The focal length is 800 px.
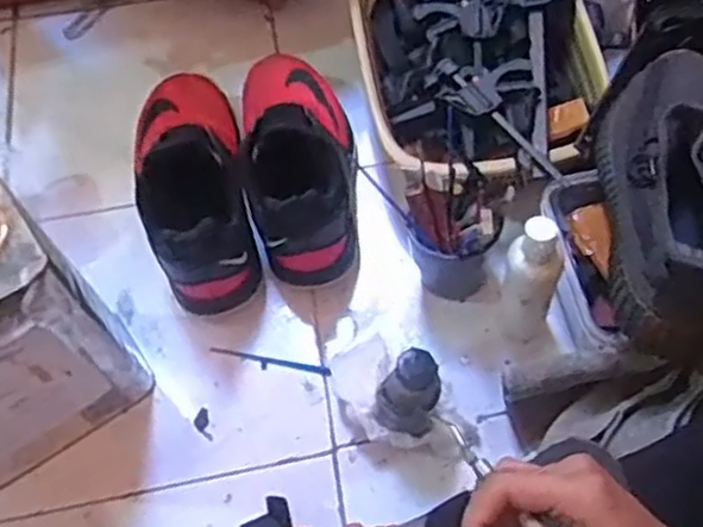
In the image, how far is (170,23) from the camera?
0.995 m

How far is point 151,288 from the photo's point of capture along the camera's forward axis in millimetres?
807

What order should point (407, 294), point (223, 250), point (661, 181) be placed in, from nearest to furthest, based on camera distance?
1. point (661, 181)
2. point (223, 250)
3. point (407, 294)

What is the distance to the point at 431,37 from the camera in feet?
2.657

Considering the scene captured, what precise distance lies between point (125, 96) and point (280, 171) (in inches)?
11.34

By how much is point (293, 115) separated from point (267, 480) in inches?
13.77

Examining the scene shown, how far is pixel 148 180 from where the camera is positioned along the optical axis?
2.429 feet

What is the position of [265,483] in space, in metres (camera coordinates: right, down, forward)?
(-0.072, 0.191, 0.713)

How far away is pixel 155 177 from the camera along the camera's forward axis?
2.428 ft

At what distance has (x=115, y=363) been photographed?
2.310 feet

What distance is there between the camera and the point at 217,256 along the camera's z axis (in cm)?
70.8

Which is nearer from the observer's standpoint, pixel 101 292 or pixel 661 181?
pixel 661 181

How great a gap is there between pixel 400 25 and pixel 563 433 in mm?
469

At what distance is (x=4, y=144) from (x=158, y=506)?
0.425 meters

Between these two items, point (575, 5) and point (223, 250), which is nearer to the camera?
point (223, 250)

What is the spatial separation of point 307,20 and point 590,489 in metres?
0.698

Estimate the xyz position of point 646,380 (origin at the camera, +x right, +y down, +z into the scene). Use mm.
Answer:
(255, 101, 663)

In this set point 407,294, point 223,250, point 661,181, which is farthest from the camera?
point 407,294

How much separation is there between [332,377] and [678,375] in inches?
12.12

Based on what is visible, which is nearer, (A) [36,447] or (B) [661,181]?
(B) [661,181]

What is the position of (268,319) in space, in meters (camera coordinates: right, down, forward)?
(-0.077, 0.054, 0.790)

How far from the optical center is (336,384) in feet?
2.418

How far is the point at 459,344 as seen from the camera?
0.767m
